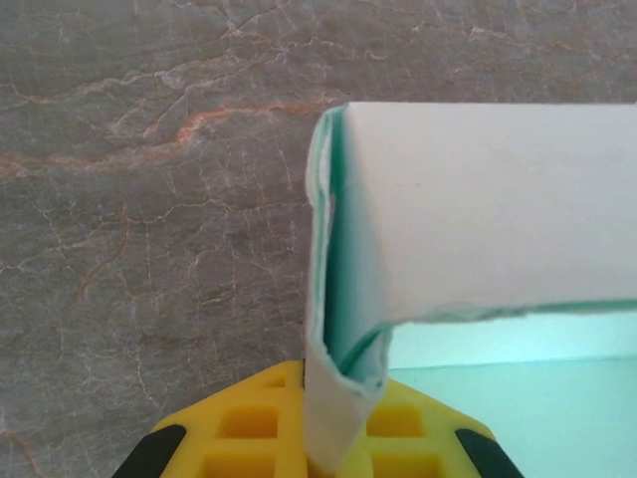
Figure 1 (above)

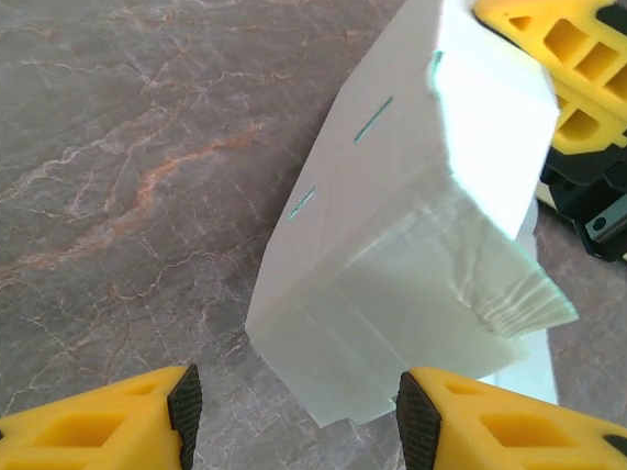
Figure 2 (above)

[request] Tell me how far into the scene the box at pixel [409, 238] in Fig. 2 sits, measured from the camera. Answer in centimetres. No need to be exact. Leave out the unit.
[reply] 10
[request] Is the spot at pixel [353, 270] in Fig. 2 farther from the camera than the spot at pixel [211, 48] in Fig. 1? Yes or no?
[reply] no
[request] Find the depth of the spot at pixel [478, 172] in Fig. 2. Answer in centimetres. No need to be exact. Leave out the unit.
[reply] 10
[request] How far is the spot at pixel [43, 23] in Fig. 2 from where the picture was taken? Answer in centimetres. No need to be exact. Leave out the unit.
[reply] 21
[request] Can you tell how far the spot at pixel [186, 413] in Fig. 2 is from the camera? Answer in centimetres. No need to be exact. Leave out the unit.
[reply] 9
